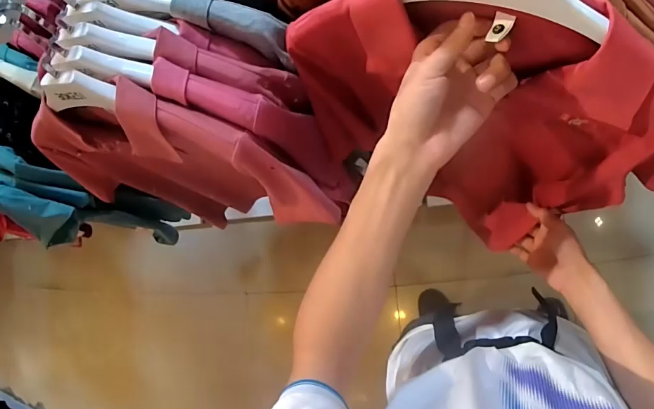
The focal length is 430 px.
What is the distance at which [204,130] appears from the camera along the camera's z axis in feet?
1.26

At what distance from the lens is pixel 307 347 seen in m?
0.39

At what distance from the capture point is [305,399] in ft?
1.09

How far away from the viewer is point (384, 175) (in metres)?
0.34

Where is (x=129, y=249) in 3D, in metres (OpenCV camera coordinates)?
(-0.864, 0.188, 1.714)

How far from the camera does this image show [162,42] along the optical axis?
1.246 ft

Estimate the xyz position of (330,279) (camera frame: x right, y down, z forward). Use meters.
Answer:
(0.002, 0.065, 0.379)

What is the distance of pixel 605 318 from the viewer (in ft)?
1.30

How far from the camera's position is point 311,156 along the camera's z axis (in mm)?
503

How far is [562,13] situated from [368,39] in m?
0.17

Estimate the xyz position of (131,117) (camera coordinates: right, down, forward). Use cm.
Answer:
(-18.9, -7.5, 37.1)

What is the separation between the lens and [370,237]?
0.36 m

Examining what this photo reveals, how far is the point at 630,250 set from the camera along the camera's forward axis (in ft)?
4.78
